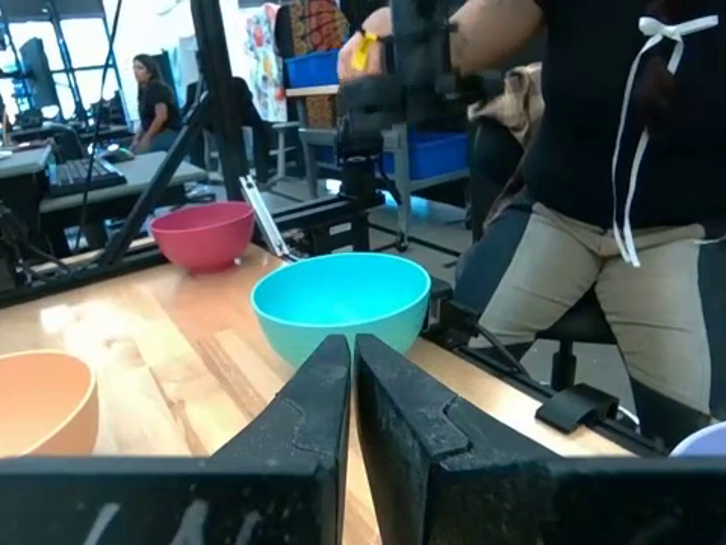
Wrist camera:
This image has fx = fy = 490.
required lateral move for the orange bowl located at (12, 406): left
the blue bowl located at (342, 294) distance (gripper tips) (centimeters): 36.4
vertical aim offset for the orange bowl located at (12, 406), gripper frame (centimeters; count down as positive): 15.5
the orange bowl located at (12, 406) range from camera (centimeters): 35.4
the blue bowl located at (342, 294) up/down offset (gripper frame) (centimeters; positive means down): 12.2
